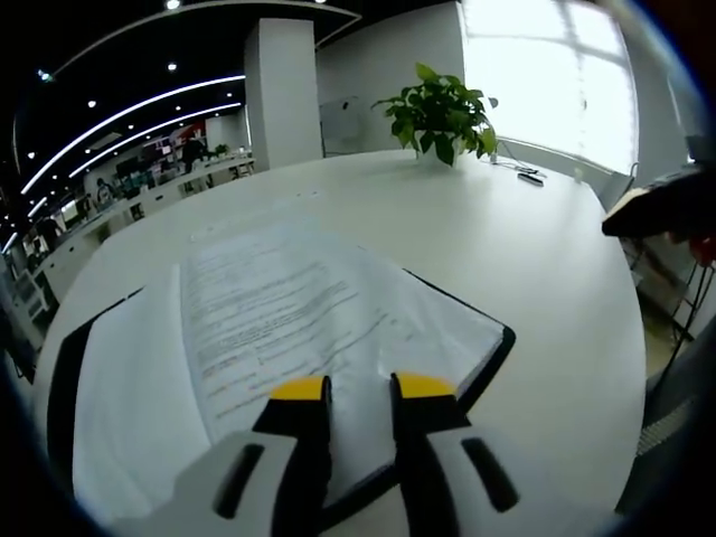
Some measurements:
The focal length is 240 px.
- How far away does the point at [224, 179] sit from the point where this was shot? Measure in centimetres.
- About 388.0 centimetres.
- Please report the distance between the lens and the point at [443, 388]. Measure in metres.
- About 0.086 metres.
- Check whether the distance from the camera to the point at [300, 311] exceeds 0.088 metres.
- Yes.
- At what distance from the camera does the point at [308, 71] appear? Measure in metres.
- About 2.047 metres.
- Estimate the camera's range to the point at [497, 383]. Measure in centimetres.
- About 11.5 centimetres.
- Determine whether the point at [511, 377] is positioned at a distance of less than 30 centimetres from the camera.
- Yes.
